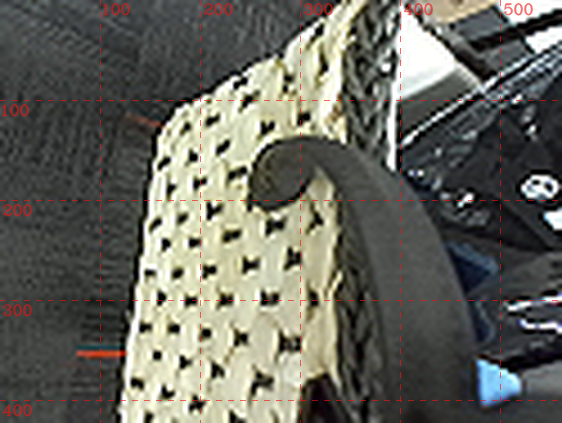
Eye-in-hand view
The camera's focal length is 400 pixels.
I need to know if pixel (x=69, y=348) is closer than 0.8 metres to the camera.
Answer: yes
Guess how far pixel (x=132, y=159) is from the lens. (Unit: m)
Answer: It's roughly 0.573 metres from the lens.
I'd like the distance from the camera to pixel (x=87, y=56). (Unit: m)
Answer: Somewhere near 0.541 metres.
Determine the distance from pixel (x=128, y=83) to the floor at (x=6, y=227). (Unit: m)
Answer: Roughly 0.251 metres.
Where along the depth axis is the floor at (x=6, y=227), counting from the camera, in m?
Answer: The camera is 0.469 metres from the floor at (x=6, y=227).
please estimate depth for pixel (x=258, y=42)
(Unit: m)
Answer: It's roughly 0.738 metres from the lens.
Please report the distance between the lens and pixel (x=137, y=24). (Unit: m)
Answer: About 0.589 metres.
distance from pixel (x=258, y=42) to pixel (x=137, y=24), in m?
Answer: roughly 0.227 metres
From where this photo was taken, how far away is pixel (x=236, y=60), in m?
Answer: Around 0.705 metres.
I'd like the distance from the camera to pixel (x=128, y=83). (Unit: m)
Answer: It's roughly 0.575 metres from the lens.
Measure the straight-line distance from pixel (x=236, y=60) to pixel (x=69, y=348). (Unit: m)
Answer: 0.517 metres
